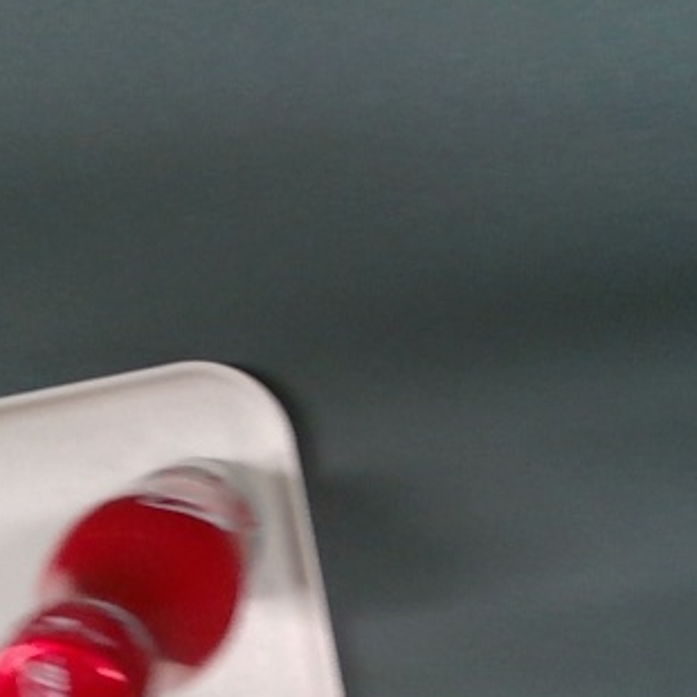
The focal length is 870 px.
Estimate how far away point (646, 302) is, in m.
0.320
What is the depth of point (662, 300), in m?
0.320
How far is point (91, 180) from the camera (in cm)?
31.5
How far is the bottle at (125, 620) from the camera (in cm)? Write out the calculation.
Physical size ≈ 4.4 cm
Endpoints: (56, 546), (172, 671)
Size in pixels = √((172 − 56)² + (671 − 546)²) = 171 px
Distance from the camera = focal length × physical size / size in pixels = 870 × 4.4 / 171 = 22.4 cm
